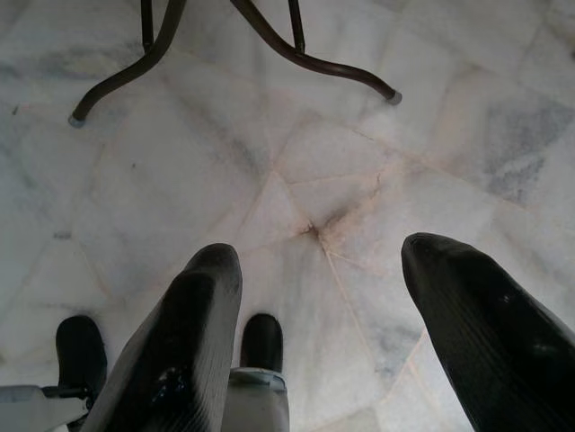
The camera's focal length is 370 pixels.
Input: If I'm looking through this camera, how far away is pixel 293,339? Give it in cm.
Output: 63.9 centimetres or so.
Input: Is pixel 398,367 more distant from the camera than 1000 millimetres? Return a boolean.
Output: False
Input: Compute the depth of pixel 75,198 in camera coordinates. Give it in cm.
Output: 68.2 centimetres.
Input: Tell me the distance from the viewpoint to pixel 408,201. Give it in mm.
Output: About 695 millimetres.
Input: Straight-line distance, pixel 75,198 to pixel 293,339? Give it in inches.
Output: Just about 19.1 inches.
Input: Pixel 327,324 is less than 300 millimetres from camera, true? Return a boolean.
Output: False
